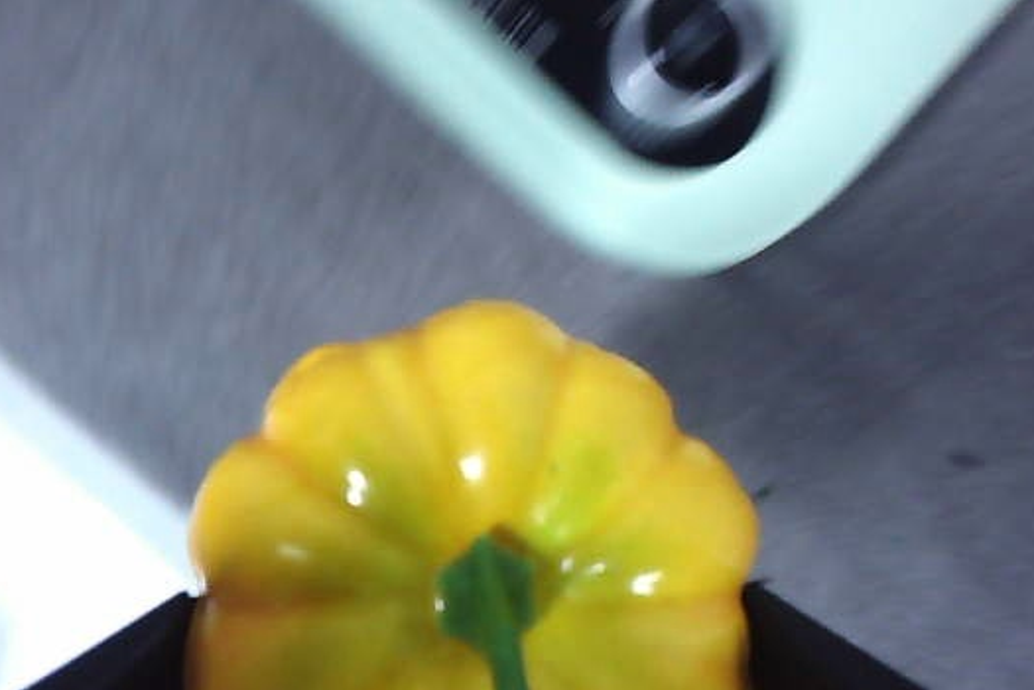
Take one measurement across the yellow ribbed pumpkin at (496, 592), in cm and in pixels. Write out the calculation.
Physical span ≈ 6.3 cm
Edge pixels: (208, 583), (737, 600)
Span in the image = √((737 − 208)² + (600 − 583)²) = 529 px
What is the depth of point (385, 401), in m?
0.10
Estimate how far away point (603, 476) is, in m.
0.10
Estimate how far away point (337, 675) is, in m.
0.10
